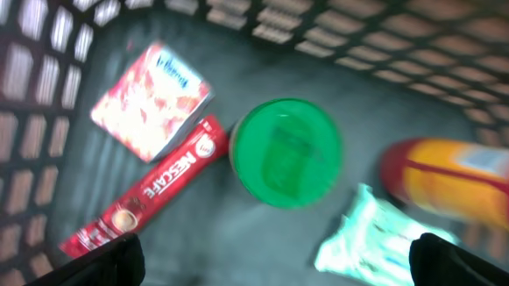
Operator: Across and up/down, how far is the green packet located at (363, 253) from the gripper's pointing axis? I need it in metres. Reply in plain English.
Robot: To center the green packet located at (363, 253) on the tool axis, the gripper moves 0.074 metres right and 0.124 metres down.
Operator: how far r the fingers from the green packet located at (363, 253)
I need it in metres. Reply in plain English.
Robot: The distance separating the green packet located at (363, 253) from the fingertips is 0.185 metres.
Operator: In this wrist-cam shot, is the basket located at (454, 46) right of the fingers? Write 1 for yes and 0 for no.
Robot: 1
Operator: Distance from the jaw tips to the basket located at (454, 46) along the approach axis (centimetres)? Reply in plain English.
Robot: Projected onto the approach axis, the distance from the fingertips to the basket located at (454, 46) comes to 11.6 centimetres.
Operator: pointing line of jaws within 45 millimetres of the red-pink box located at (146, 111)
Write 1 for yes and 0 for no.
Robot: 0
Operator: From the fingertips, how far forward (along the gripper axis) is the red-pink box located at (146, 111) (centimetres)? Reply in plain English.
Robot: Moving straight along its axis, the tool tip reaches the level of the red-pink box located at (146, 111) after 12.4 centimetres.
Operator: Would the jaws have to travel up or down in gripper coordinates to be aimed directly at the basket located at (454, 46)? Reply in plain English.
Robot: To aim directly at the basket located at (454, 46), the end effector must shift, in its own frame, up.
